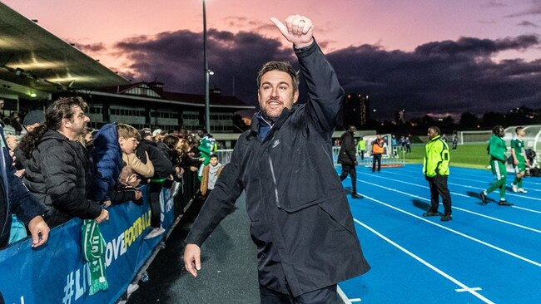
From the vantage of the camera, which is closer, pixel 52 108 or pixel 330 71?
pixel 330 71

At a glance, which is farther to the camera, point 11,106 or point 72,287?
point 11,106

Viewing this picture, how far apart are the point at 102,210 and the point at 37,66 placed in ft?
55.7

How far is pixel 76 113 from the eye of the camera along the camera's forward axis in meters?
3.75

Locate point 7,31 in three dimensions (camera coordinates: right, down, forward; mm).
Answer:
(-8280, -3818, 12195)

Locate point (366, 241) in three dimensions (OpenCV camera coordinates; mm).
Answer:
(1794, 1670, 7219)

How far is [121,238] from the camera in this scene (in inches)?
181

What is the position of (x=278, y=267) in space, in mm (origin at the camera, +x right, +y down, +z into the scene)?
(41, 600, 2012)

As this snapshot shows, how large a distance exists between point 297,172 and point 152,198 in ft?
16.7

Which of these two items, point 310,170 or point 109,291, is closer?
point 310,170

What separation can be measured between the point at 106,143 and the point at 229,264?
8.48 ft

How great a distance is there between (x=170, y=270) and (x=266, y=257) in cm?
410

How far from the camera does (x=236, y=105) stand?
61.1 meters

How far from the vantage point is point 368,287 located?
4930mm

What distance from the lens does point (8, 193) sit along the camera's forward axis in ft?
8.30

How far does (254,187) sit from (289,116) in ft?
1.42

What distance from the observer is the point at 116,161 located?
4555 millimetres

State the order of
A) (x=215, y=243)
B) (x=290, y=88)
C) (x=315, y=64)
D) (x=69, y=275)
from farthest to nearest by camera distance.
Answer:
(x=215, y=243) → (x=69, y=275) → (x=290, y=88) → (x=315, y=64)

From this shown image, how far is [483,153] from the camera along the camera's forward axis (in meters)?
35.9

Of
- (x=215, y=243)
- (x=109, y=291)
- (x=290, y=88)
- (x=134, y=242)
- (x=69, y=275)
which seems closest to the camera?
(x=290, y=88)

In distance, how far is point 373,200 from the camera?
40.1ft

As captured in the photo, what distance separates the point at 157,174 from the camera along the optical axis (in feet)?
21.6

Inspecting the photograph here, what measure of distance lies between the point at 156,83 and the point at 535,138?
50.5 meters
